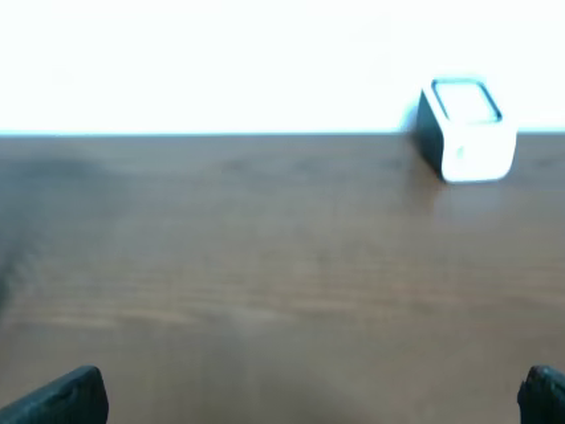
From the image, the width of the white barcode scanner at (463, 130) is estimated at 122 millimeters.
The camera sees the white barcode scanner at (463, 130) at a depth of 473 millimeters.
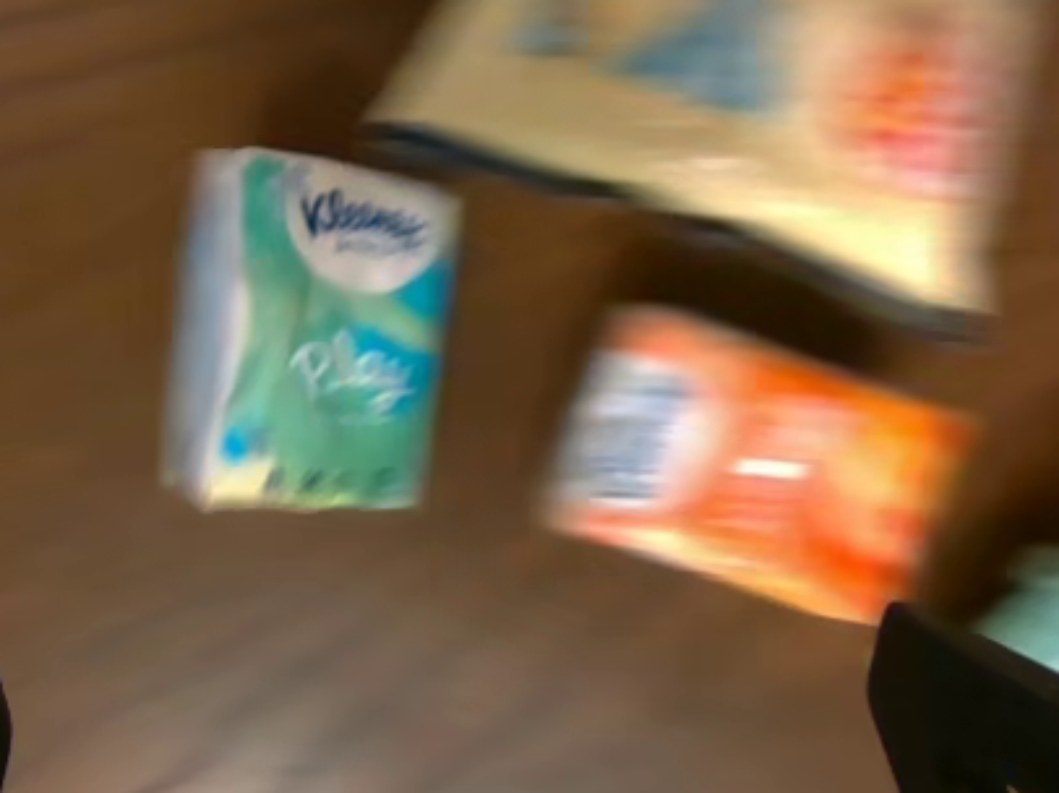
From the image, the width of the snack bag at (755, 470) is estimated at 52 millimeters.
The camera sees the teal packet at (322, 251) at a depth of 181 millimeters.
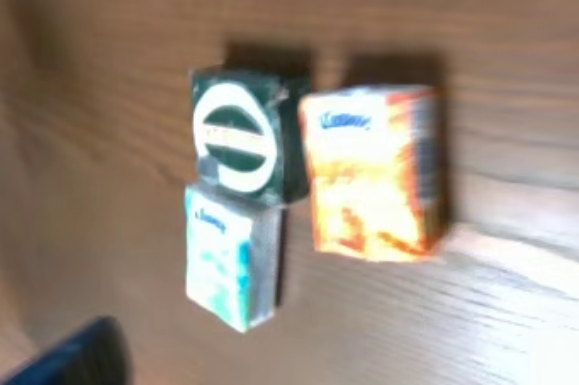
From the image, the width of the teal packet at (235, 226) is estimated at 52 millimeters.
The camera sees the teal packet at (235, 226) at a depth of 288 millimeters.
